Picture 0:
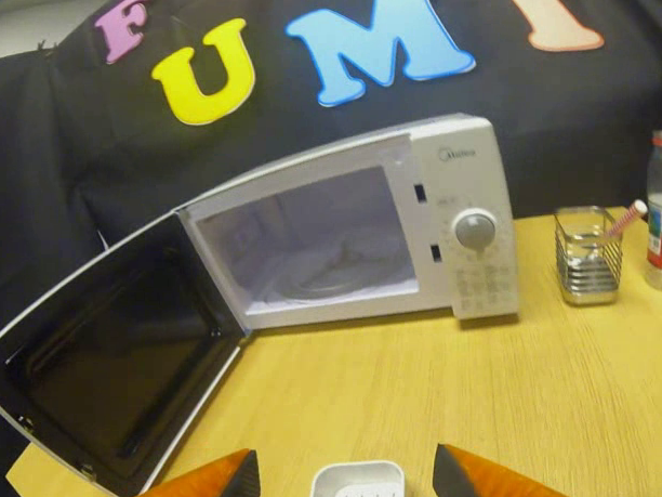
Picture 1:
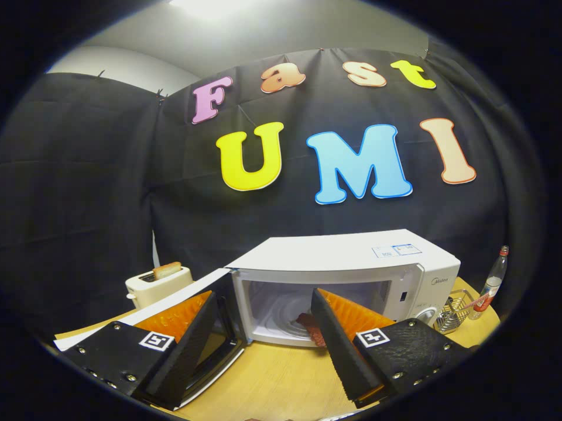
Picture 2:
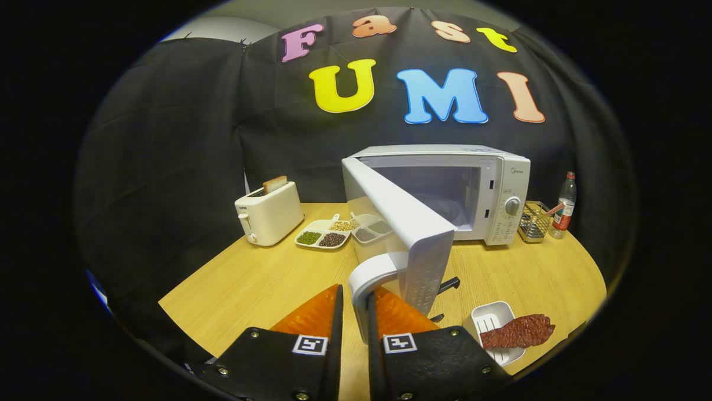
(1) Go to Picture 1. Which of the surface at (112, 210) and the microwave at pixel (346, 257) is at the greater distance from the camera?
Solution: the surface at (112, 210)
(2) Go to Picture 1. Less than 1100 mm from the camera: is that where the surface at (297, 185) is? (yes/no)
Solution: yes
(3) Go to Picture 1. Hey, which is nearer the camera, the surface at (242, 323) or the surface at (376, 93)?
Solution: the surface at (242, 323)
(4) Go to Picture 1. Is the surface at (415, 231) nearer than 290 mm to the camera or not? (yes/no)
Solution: no
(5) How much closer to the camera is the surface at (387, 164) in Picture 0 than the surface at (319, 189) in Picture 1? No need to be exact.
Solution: 329 mm
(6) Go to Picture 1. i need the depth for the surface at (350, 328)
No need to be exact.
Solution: 83 mm
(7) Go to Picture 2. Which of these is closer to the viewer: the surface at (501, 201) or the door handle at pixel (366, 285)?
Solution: the door handle at pixel (366, 285)
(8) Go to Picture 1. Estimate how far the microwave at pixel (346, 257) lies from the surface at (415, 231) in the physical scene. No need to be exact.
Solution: 405 mm
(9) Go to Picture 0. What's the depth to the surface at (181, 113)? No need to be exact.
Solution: 823 mm
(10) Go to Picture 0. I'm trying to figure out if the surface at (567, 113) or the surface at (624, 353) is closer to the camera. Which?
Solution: the surface at (624, 353)
